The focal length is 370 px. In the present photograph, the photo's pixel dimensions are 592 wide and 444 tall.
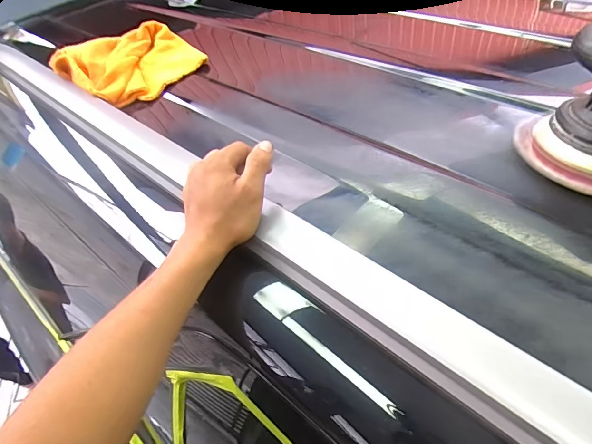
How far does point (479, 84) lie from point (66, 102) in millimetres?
659

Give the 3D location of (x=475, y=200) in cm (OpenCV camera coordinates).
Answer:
(19.5, -2.3, 39.8)

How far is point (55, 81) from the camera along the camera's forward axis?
27.28 inches

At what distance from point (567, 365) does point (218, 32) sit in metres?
0.893

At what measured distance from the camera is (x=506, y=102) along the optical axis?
0.498 metres

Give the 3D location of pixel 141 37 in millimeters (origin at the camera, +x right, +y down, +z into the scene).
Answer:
(-292, -350, 695)

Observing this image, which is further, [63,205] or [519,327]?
[63,205]

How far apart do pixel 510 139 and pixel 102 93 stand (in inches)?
23.49

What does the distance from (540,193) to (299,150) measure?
277 millimetres

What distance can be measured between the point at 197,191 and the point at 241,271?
0.332 feet

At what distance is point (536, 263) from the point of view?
1.098 ft

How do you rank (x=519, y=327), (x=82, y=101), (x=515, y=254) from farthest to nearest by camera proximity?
(x=82, y=101), (x=515, y=254), (x=519, y=327)

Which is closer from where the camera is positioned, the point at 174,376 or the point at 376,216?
the point at 376,216

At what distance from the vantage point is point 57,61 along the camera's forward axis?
627 millimetres

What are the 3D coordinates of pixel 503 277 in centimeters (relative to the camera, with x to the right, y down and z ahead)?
(18.9, 5.1, 33.3)

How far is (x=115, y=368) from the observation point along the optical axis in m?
0.267

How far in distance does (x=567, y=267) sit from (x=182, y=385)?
424 millimetres

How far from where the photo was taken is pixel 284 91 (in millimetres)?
583

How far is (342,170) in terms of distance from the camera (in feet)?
1.463

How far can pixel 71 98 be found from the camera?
2.095ft

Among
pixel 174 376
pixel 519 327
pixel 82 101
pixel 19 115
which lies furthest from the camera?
pixel 19 115

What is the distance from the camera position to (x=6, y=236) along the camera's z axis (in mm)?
1136

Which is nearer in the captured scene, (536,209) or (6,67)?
(536,209)
